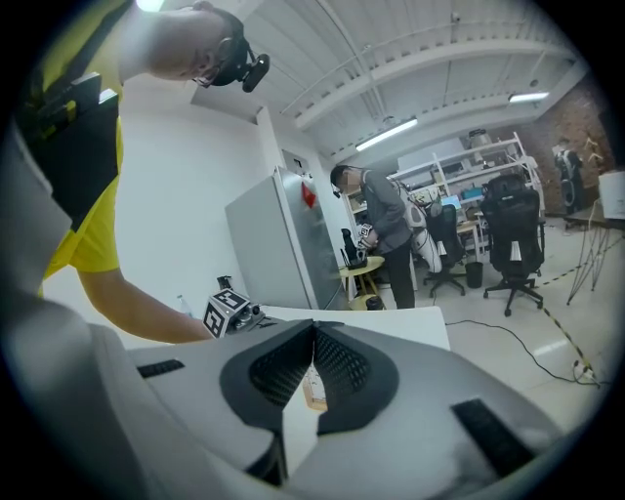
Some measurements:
Could you estimate how far the surface at [244, 148] is from the camera (cm)? Reply in plain English. The distance from the camera to the surface at [244, 148] comes out to 136.9 cm.
Could you estimate how far the surface at [290, 230] is from the camera (cm)? Reply in plain English. The distance from the camera to the surface at [290, 230] comes out to 77.2 cm.
Could you estimate how far the surface at [410, 229] is from the camera (cm)? Reply in plain English. The distance from the camera to the surface at [410, 229] comes out to 100.8 cm.
Could you estimate how far the surface at [397, 293] is from the camera (cm)? Reply in plain English. The distance from the camera to the surface at [397, 293] comes out to 113.3 cm.
Could you estimate how far the surface at [204, 327] is from the camera (cm)? Reply in plain English. The distance from the camera to the surface at [204, 327] comes out to 24.0 cm.
Could you estimate how far the surface at [189, 195] is from the camera (cm)? Reply in plain English. The distance from the camera to the surface at [189, 195] comes out to 88.6 cm.
For this image, is the surface at [256, 137] less than 350 cm away from the camera? Yes or no? Yes
How far apart are the surface at [410, 229] and the surface at [189, 195] in real space, point to point (cm)? Reply in plain English. The distance of the surface at [410, 229] from the surface at [189, 195] is about 168.6 cm.
